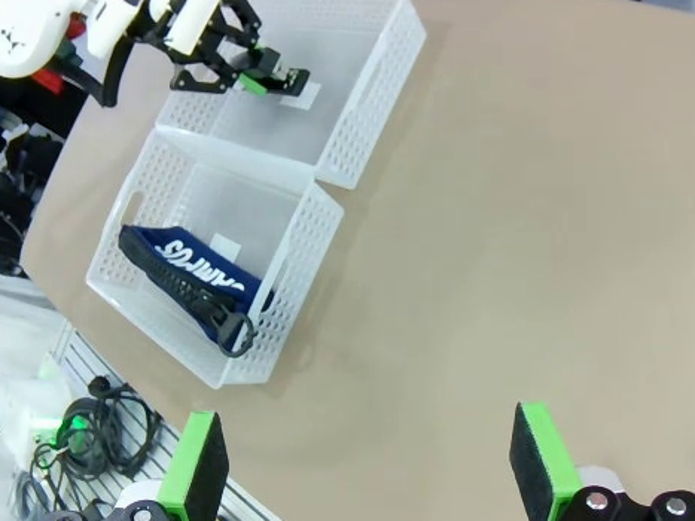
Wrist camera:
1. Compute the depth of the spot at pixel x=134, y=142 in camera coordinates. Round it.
80 centimeters.
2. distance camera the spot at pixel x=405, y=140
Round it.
53 centimeters.
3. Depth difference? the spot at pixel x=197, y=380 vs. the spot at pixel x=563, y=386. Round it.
20 centimeters.
